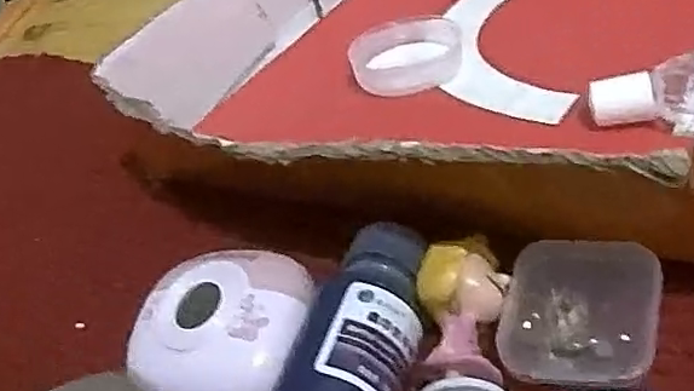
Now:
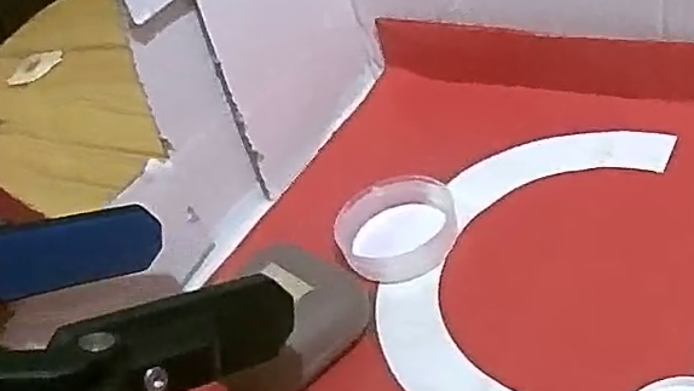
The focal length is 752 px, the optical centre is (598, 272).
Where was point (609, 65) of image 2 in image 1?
out of view
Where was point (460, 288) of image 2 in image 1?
[495, 41]
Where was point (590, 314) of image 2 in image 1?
[605, 44]
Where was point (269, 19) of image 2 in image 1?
out of view
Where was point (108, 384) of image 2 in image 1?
moved
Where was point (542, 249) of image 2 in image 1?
[561, 14]
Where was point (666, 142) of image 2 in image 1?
out of view
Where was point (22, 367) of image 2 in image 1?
moved
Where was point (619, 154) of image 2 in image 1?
out of view
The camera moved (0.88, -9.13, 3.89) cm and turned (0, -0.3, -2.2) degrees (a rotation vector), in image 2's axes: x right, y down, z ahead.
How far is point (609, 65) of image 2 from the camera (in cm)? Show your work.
In image 1: out of view, so can't triangulate
Depth ~ 27.3 cm
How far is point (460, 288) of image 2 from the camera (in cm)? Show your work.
In image 1: (495, 41)
Lens distortion: too large to triangulate
Depth ~ 22.5 cm
